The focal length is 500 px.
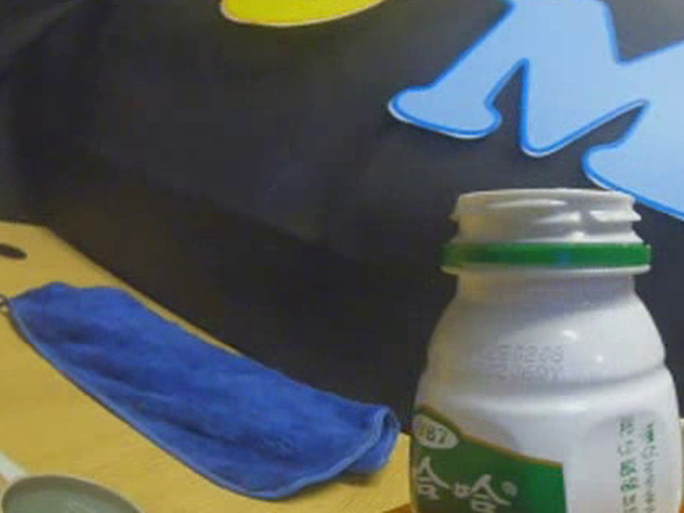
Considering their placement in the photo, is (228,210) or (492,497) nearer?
(492,497)

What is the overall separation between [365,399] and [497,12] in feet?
1.607

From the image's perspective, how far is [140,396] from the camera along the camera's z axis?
1.125 feet

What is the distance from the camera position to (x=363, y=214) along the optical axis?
0.490 metres

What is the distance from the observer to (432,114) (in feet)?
1.546

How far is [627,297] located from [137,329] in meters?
0.432

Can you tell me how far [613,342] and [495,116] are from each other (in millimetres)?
418

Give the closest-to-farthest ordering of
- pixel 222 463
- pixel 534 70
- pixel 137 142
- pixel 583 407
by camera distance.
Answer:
pixel 583 407 → pixel 222 463 → pixel 534 70 → pixel 137 142

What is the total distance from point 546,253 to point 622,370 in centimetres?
2.9

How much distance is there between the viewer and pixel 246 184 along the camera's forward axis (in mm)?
546

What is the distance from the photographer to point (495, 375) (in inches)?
3.27

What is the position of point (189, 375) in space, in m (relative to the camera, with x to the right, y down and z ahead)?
(-0.137, 0.104, 0.396)

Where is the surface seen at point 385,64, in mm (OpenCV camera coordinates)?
(27, -239, 497)

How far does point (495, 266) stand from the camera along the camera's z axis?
3.41 inches

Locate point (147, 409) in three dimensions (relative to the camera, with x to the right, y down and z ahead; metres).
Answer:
(-0.160, 0.117, 0.336)

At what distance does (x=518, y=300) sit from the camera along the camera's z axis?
0.086 meters

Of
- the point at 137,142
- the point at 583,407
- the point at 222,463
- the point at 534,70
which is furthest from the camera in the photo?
the point at 137,142

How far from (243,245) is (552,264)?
1.596 ft

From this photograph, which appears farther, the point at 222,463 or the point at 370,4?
the point at 370,4

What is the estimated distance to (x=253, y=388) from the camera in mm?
419

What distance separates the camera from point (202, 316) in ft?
1.855

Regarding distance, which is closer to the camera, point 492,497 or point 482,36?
point 492,497

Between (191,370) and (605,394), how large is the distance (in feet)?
1.265
